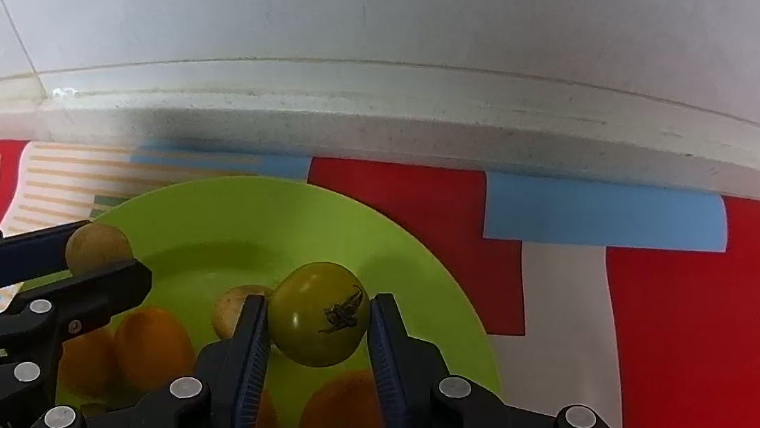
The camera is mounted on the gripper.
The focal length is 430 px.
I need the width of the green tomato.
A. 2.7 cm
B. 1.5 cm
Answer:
A. 2.7 cm
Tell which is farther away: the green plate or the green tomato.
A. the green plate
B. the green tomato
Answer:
A. the green plate
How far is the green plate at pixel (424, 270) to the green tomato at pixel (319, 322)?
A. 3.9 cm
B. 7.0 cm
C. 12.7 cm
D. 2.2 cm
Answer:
B. 7.0 cm
